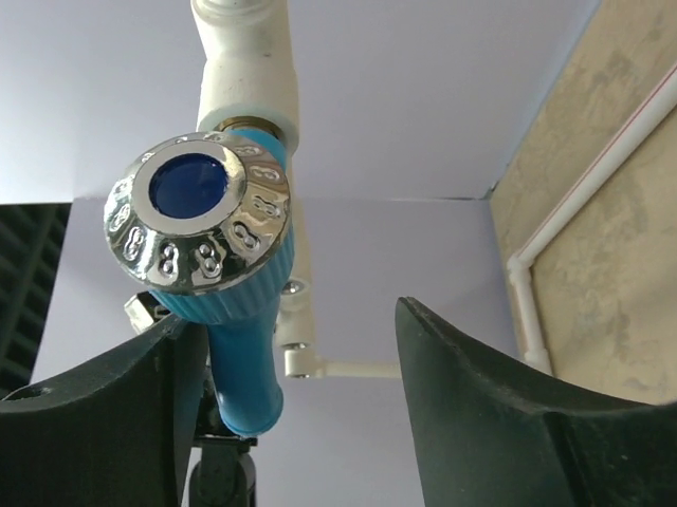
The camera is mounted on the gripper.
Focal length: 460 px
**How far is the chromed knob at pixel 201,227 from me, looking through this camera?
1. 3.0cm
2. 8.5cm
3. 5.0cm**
2. 8.5cm

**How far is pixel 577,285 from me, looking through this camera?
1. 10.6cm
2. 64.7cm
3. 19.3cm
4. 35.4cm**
2. 64.7cm

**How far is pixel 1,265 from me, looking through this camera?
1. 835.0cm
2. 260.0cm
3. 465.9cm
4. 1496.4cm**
2. 260.0cm

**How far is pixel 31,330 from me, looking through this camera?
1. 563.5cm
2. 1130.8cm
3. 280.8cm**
3. 280.8cm

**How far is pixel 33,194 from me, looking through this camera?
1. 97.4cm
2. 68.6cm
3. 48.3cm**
1. 97.4cm

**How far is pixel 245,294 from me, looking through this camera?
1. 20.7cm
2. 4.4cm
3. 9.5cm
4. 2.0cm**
3. 9.5cm

